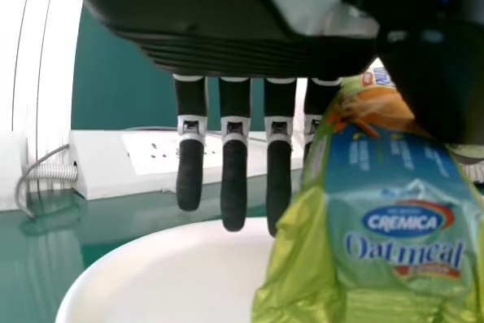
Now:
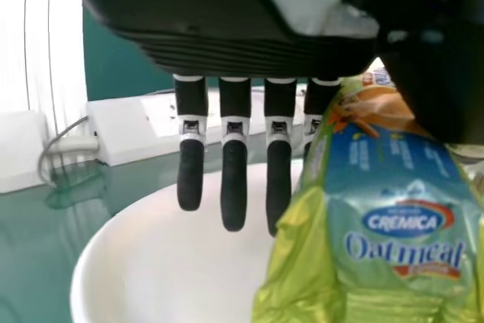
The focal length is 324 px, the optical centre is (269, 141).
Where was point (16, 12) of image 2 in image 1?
[11, 32]
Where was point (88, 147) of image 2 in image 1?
[66, 176]
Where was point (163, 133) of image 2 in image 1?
[143, 171]
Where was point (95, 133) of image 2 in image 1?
[75, 163]
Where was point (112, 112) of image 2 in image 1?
[94, 144]
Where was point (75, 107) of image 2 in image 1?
[57, 135]
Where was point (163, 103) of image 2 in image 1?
[145, 140]
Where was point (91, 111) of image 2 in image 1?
[73, 139]
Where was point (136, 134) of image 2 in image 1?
[115, 169]
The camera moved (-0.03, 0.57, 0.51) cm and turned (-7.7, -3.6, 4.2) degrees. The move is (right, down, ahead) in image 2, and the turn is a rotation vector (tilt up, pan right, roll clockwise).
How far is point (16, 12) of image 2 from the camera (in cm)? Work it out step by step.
In image 1: (11, 32)
Lens distortion: too large to triangulate
Depth by eye ≈ 34.0 cm
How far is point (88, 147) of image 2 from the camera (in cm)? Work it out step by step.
In image 1: (66, 176)
Lens distortion: too large to triangulate
Depth by eye ≈ 39.6 cm
